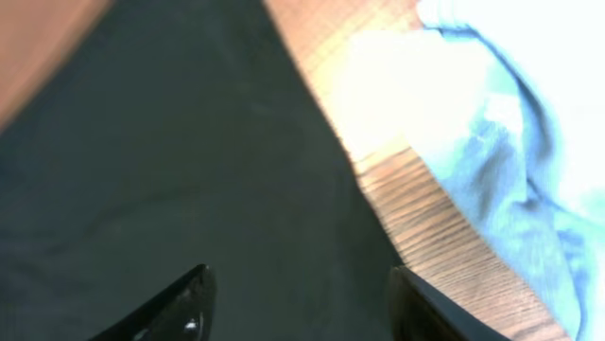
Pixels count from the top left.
Does the black cloth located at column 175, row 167 lie closer than 130 mm to the tips of the claw?

No.

Estimate the sideways and vertical offset of the fabric located at column 501, row 74 from the gripper's line of sight. Measure in millimeters.

97 mm to the right and 52 mm up.

Would the gripper still be short of the fabric located at column 501, row 74 after advancing 60 mm in the direction it points?

Yes.

